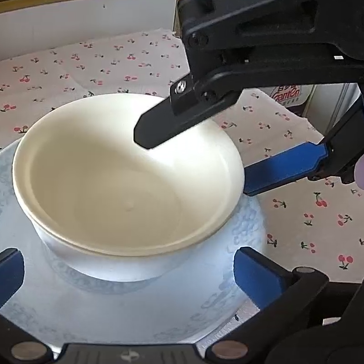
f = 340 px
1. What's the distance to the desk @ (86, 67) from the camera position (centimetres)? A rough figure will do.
38 cm
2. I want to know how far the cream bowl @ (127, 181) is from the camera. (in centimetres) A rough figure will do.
19 cm
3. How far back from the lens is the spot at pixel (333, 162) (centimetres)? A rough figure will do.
15 cm
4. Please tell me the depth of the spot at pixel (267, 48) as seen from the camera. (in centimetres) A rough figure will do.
10 cm
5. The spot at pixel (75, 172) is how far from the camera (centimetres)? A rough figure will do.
17 cm
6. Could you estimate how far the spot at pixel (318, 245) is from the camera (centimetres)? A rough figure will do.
24 cm
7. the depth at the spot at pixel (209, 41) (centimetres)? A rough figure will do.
9 cm
